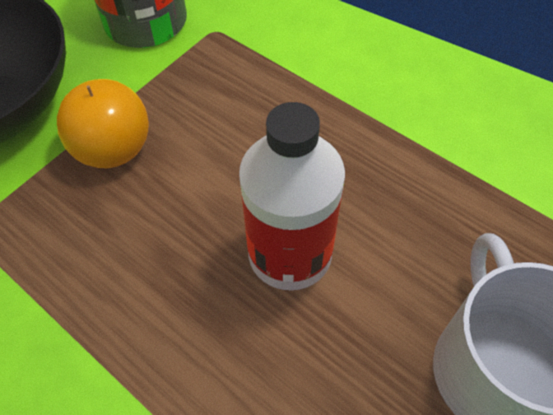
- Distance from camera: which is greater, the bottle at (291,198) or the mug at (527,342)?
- the mug
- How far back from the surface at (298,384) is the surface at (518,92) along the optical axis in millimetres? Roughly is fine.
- approximately 139 millimeters
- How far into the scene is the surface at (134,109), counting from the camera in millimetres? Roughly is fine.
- approximately 459 millimeters
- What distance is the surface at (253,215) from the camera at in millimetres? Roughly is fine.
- approximately 360 millimeters
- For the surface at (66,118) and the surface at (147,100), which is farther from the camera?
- the surface at (147,100)
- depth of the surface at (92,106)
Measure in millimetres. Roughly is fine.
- approximately 443 millimeters
